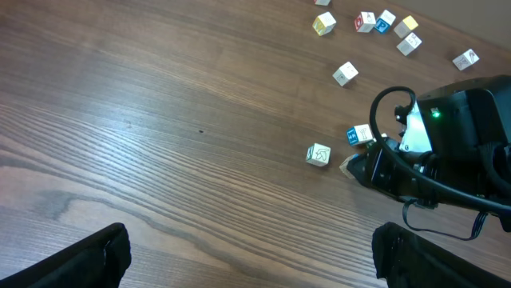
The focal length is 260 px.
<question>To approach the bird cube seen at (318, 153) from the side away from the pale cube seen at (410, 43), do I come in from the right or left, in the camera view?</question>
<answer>left</answer>
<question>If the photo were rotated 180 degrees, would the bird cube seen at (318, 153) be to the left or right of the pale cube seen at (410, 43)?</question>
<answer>right</answer>
